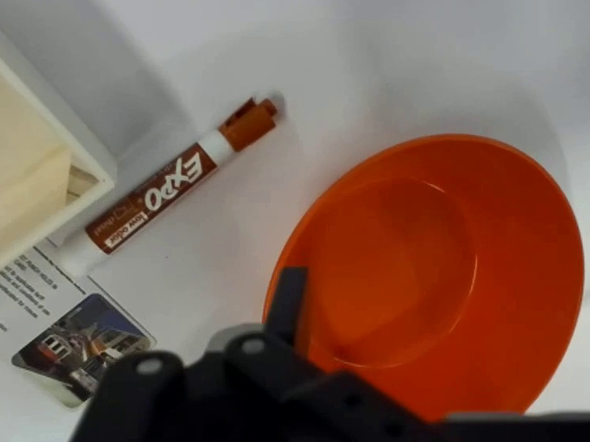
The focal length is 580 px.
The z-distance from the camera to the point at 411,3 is 29 centimeters.
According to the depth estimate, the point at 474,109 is 32 centimeters from the camera.
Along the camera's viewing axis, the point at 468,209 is 31 centimeters out.
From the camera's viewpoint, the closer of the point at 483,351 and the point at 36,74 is the point at 36,74.
